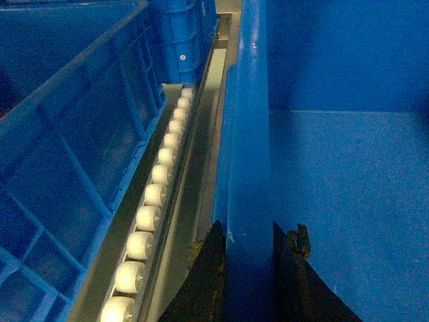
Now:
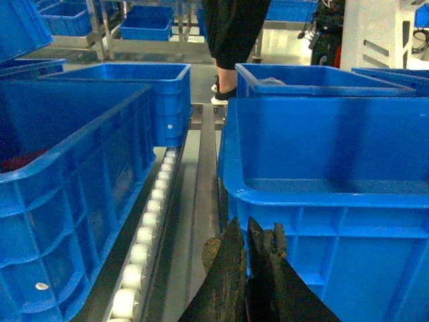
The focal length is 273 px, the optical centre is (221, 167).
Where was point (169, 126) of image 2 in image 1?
[182, 57]
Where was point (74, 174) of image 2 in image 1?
[1, 191]
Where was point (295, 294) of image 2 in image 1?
on the gripper
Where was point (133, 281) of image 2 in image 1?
[127, 287]
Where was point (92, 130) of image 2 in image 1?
[25, 113]
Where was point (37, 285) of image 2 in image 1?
out of view
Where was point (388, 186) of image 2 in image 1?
out of view
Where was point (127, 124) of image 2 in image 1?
[108, 74]
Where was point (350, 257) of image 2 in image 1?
out of view
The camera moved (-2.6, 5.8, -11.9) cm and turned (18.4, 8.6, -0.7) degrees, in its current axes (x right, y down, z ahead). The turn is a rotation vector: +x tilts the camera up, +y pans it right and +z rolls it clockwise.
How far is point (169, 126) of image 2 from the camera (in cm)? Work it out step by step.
Match in image 1: (182, 57)
Lens distortion: small
Corrected for the turn = (182, 57) rotated by (-18.4, -8.6, 0.7) degrees = (144, 148)
Shift in x = 144 − 169 = -25 px
Pixels from centre = 144 − 221 = -77 px
Depth = (focal length × move right − pixels from centre × move ahead) / shift = (273 × (-2.6) − (-77) × (-11.9)) / (-25) = (-709.8 − 916.3) / (-25) = -1626.1 / (-25) = 65.0 cm
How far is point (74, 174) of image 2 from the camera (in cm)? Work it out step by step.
Match in image 1: (1, 191)
Lens distortion: small
Corrected for the turn = (1, 191) rotated by (-18.4, -8.6, 0.7) degrees = (-104, 294)
Shift in x = -104 − 74 = -178 px
Pixels from centre = -104 − 221 = -325 px
Depth = (focal length × move right − pixels from centre × move ahead) / shift = (273 × (-2.6) − (-325) × (-11.9)) / (-178) = (-709.8 − 3867.5) / (-178) = -4577.3 / (-178) = 25.7 cm
